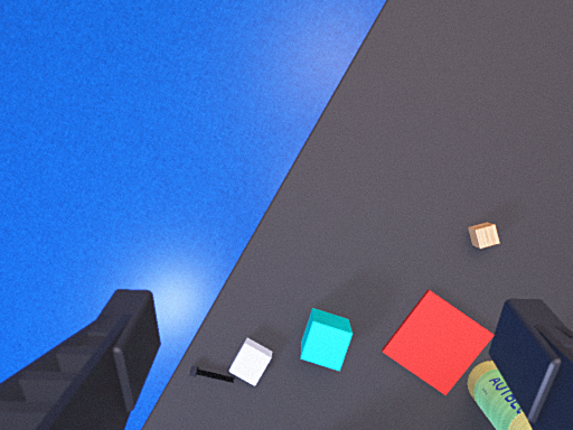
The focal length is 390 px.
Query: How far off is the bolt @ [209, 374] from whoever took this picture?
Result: 37.7 centimeters from the camera.
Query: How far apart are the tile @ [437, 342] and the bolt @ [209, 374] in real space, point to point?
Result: About 21.6 centimeters.
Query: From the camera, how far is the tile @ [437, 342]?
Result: About 36.4 centimeters.
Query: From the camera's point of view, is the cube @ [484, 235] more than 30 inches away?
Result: No
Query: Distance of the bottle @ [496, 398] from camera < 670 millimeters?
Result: Yes
